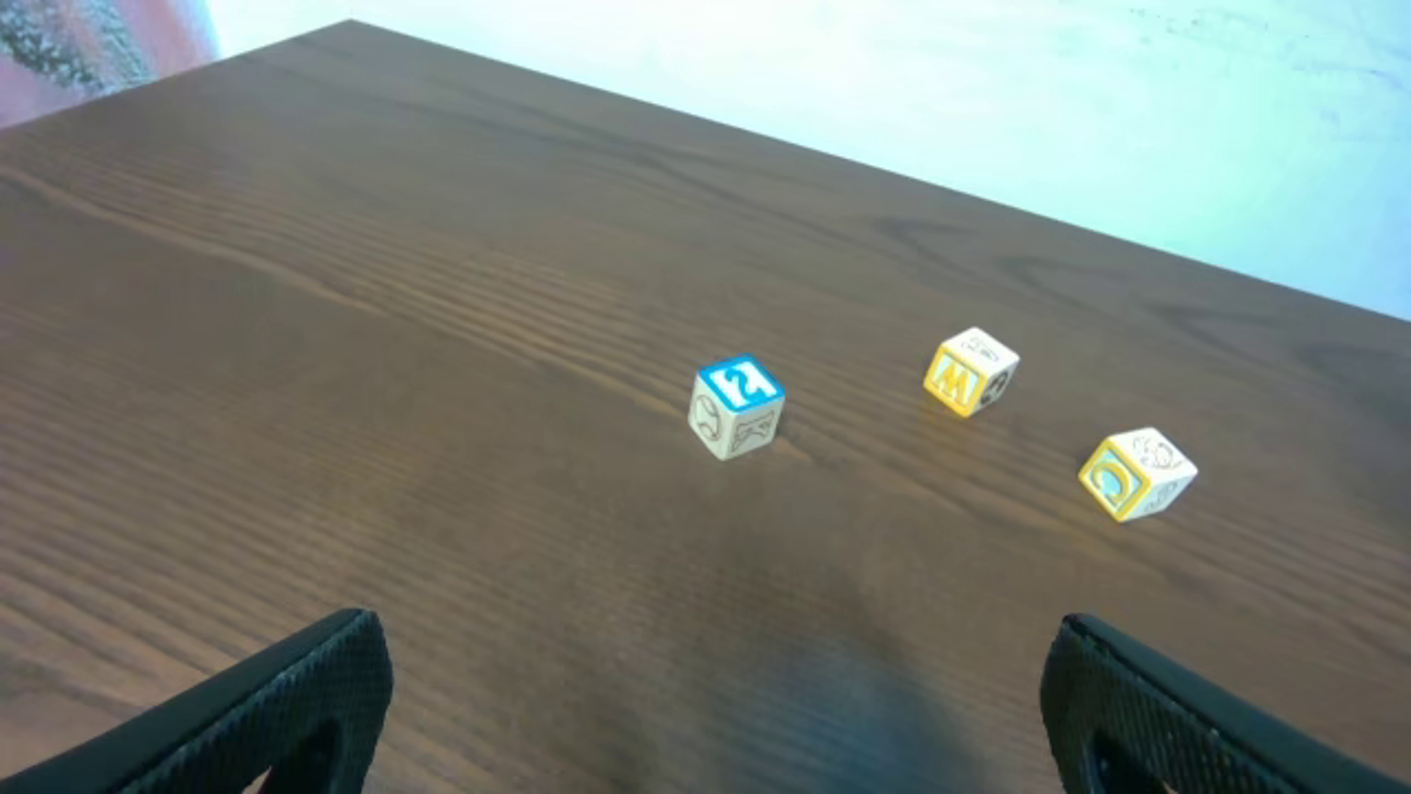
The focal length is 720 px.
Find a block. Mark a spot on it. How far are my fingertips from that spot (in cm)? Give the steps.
Where the fingertips would meet: pixel (705, 652), depth ≈ 9.5 cm
Block: pixel (737, 398), depth ≈ 30.3 cm
Ahead = object depth - fingertip depth = 30.3 - 9.5 = 20.8 cm
Right of the fingertips ≈ 1.1 cm
Down from the fingertips ≈ -3.4 cm
Total distance = √(ahead² + right² + down²) = √(20.8² + 1.1² + (-3.4)²) = 21.1 cm
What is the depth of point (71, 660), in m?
0.214
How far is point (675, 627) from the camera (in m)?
0.255
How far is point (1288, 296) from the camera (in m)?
0.533
